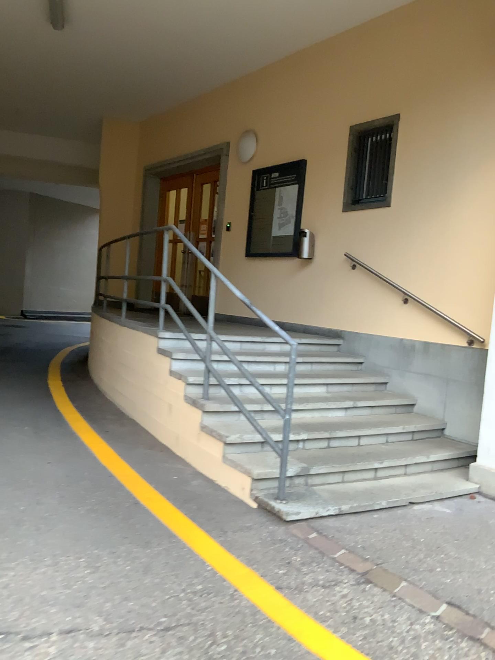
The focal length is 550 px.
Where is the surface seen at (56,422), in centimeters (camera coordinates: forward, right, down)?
(470, -163, 86)

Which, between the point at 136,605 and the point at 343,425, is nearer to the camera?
the point at 136,605

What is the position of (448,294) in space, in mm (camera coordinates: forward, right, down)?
(4660, 1717, -245)

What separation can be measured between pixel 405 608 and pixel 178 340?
2959 millimetres

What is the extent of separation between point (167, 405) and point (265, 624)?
224 centimetres

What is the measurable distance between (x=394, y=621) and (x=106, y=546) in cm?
140

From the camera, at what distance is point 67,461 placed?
152 inches

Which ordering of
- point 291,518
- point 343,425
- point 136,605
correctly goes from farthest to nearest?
point 343,425, point 291,518, point 136,605

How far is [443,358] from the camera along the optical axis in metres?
4.78

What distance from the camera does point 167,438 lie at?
14.1ft

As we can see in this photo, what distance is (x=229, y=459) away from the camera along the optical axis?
3.68 meters

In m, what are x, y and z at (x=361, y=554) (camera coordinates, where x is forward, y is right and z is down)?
(2.92, 0.61, 1.23)

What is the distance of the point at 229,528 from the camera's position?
3096mm

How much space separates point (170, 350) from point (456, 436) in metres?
2.56

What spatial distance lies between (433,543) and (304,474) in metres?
0.92

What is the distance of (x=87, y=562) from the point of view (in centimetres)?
258

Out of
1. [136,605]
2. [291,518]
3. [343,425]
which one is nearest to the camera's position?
[136,605]

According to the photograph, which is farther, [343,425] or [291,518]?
[343,425]

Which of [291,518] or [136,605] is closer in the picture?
[136,605]

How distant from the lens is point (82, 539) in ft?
9.15

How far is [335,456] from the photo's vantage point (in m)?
4.00

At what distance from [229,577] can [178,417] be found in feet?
5.72

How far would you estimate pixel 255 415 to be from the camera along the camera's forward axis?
403 centimetres
